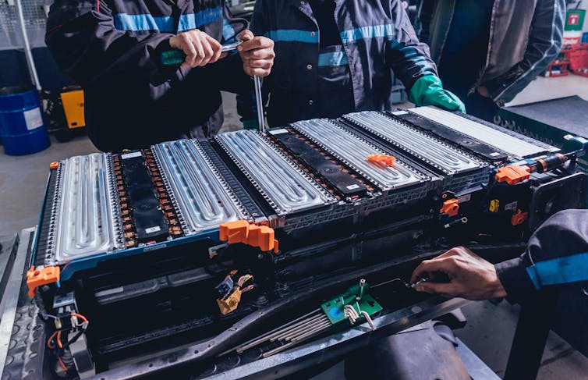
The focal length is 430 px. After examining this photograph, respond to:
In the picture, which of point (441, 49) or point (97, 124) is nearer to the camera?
point (97, 124)

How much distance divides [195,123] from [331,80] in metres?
0.81

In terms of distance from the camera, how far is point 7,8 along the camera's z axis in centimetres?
541

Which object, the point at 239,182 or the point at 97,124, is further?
the point at 97,124

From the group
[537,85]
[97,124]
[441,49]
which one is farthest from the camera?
[537,85]

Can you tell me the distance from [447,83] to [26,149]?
4.91 meters

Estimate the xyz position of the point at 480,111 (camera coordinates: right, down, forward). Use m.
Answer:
(1.45, -0.61, 3.34)

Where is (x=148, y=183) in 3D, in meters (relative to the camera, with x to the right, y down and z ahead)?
(-0.48, -0.02, 1.43)

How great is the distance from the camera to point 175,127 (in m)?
2.11

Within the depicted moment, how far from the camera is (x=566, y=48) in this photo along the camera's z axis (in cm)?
854

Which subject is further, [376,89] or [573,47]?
[573,47]

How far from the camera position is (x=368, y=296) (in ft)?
4.83

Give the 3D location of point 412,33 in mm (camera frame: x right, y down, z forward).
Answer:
(705, -924, 2551)

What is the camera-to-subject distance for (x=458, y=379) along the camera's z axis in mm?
1405

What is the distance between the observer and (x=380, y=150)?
1.67 m

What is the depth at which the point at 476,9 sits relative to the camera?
121 inches

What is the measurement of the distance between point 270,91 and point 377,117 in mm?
815

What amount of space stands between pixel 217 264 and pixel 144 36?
1.07 m

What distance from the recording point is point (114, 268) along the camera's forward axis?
1.15m

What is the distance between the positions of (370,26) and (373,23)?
0.03 metres

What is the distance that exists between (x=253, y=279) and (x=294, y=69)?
4.89 feet

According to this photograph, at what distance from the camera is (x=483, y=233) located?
166cm

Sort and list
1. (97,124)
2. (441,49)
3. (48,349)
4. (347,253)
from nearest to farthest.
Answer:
1. (48,349)
2. (347,253)
3. (97,124)
4. (441,49)
